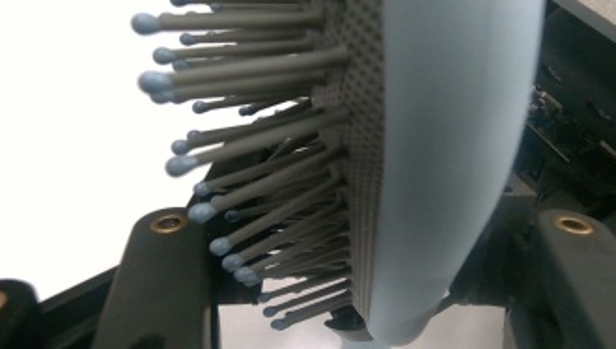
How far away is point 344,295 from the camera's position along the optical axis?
3.74 inches

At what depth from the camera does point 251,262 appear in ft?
0.28

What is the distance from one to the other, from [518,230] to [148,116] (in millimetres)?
289

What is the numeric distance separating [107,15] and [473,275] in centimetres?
41.6

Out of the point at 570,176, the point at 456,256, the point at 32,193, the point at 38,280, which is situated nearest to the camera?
the point at 456,256

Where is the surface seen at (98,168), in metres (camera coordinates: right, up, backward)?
(-0.133, 0.003, -0.265)

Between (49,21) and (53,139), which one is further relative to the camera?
(49,21)

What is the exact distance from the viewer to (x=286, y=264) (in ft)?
0.28

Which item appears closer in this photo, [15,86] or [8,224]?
[8,224]

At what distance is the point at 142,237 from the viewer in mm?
78

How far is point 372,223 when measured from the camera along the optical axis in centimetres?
6.5

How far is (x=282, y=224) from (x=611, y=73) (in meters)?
0.10

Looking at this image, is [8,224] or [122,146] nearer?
[8,224]

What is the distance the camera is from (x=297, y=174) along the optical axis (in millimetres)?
72

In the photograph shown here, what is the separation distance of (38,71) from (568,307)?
0.36 m

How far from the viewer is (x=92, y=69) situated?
13.11 inches

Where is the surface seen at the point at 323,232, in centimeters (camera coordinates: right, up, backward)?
(0.3, -1.2, -8.0)

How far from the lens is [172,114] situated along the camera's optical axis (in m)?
0.32

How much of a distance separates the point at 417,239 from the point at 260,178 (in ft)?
0.10

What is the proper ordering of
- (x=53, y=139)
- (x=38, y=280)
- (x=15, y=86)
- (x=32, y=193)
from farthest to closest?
(x=15, y=86) → (x=53, y=139) → (x=32, y=193) → (x=38, y=280)

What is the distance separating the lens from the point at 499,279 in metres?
0.09

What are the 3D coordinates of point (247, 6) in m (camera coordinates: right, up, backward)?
(-0.009, 0.025, -0.063)

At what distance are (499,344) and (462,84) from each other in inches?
10.36
